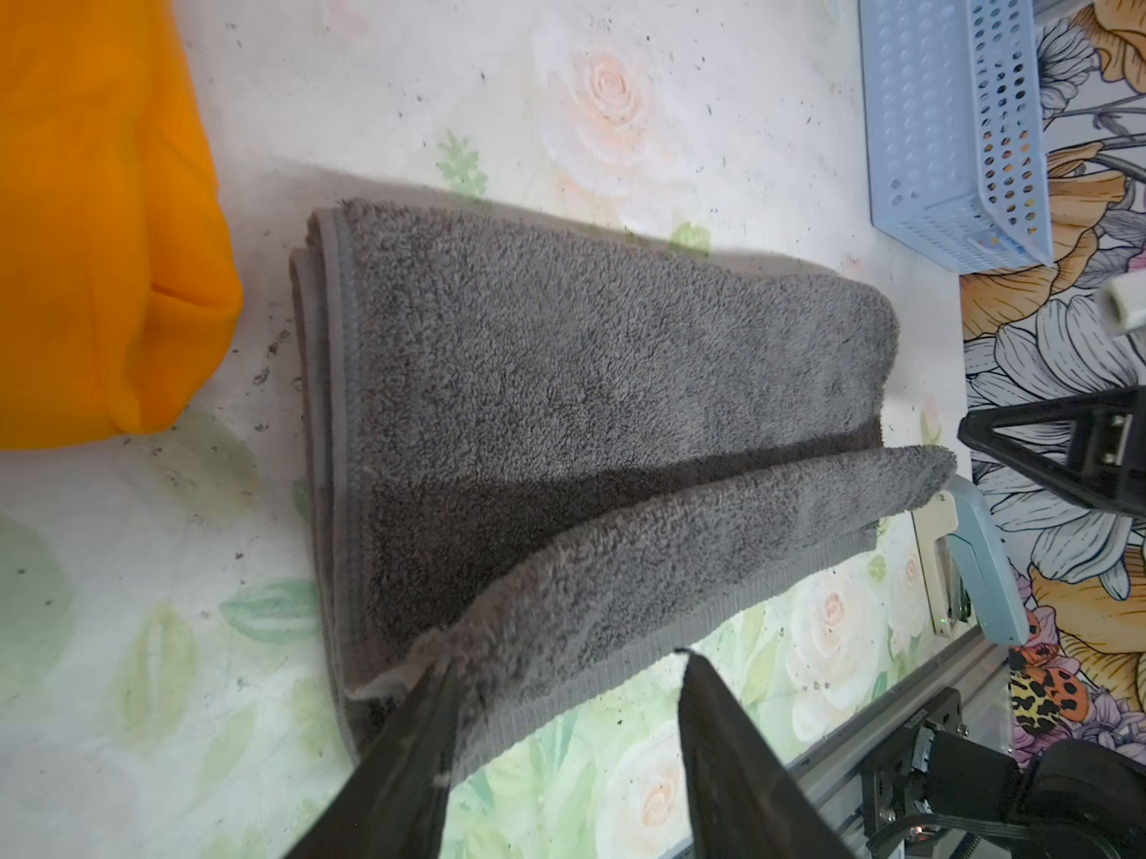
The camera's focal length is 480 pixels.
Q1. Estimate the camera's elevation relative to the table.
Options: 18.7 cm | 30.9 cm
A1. 18.7 cm

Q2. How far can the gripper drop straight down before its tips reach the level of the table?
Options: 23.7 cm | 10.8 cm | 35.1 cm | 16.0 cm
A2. 10.8 cm

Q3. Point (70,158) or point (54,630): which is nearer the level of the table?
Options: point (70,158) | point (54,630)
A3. point (54,630)

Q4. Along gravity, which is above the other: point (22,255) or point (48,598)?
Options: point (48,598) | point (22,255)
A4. point (22,255)

